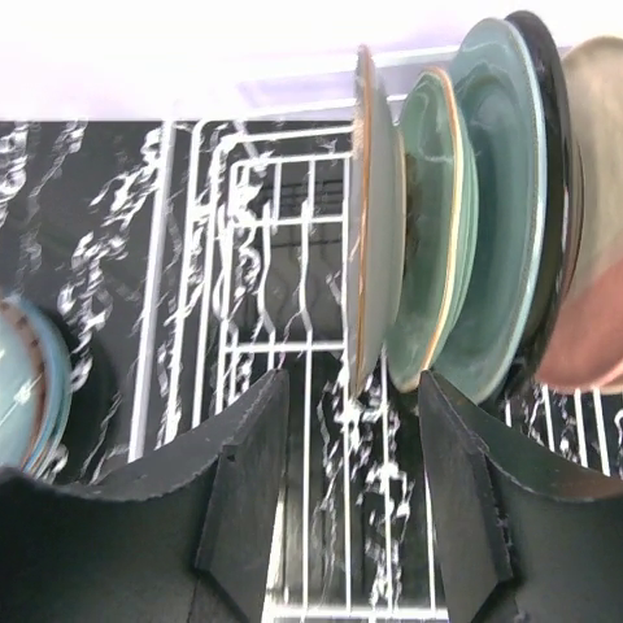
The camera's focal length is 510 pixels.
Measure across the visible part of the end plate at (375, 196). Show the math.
Actual size: about 15.1 cm
Edges: (370, 372), (383, 84)
Apparent size = sqrt((383 - 370)^2 + (372 - 84)^2) = 288 px
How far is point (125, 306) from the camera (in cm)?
46.1
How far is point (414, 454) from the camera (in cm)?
39.5
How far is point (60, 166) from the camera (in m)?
0.51
